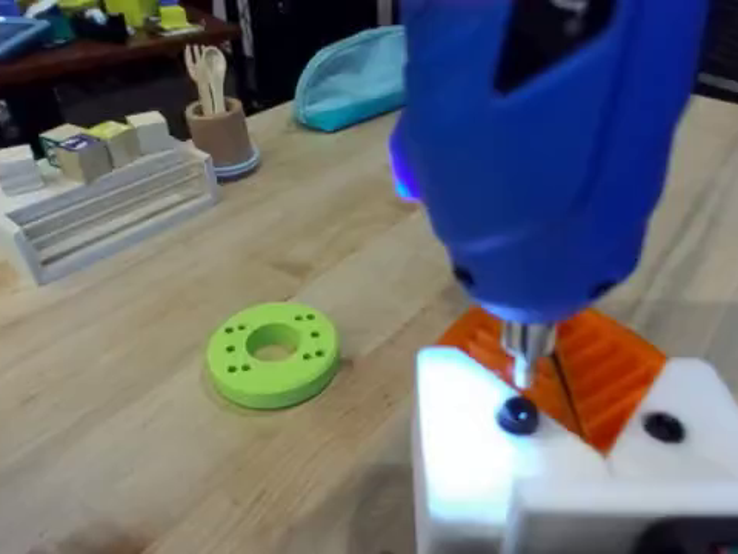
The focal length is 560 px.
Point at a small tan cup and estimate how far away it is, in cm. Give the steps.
Position in the image: (219, 131)
Opposite edges: (191, 138), (247, 126)
Apparent size = √((247 − 191)² + (138 − 126)²) = 57 px
Real size ≈ 5.8 cm
Depth = focal length × real size / apparent size = 560 × 5.8 / 57 = 57.0 cm
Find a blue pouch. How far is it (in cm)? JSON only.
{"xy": [349, 86], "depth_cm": 70.8}
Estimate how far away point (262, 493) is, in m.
0.32
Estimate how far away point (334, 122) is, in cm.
70.1
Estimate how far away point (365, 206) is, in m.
0.57
